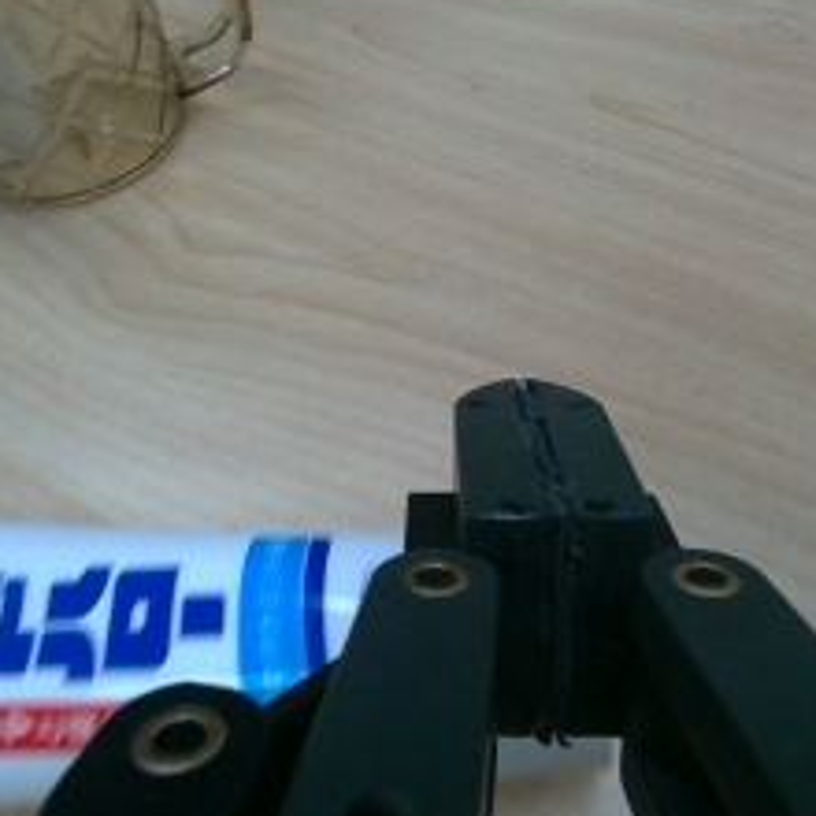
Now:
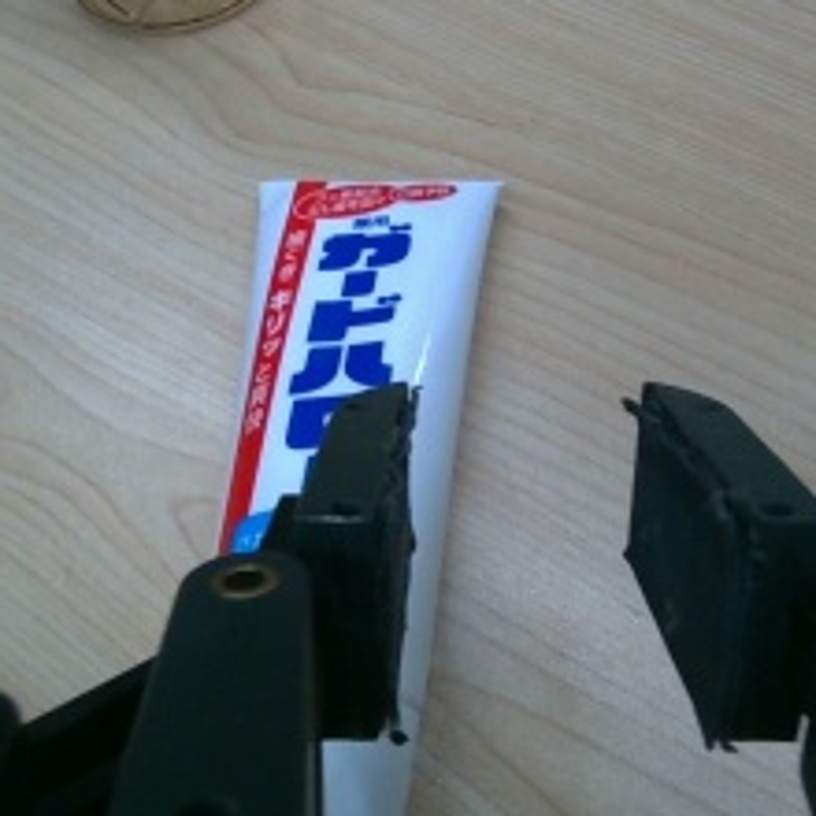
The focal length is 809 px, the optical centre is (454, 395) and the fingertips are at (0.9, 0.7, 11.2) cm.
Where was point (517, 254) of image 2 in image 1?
[406, 420]
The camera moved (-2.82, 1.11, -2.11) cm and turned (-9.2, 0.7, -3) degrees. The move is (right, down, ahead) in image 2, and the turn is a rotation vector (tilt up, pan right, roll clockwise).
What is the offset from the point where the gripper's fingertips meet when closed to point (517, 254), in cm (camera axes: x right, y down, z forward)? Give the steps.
In image 1: (406, 420)
Lens distortion: small
With the camera's turn undone = (406, 420) rotated by (9.2, -0.7, 3) degrees = (398, 287)
Parallax in x = 398 − 517 = -119 px
Pixels from centre = 398 − 454 = -56 px
Depth = (focal length × move right − pixels from centre × move ahead) ÷ parallax = (809 × (-2.82) − (-56) × (-2.11)) ÷ (-119) = (-2281.38 − 118.16) ÷ (-119) = -2399.54 ÷ (-119) = 20.2 cm
Right of the camera = (x − centre x) × depth ÷ focal length = (517 − 454) × 20.2 ÷ 809 = 1.6 cm
Down from the camera = (y − centre y) × depth ÷ focal length = (254 − 395) × 20.2 ÷ 809 = -3.5 cm
From the fingertips = (right, down, depth) − fingertips = (1.6, -3.5, 20.2) − (0.9, 0.7, 11.2) = (0.7, -4.2, 9.0) cm
Between the fingers? no
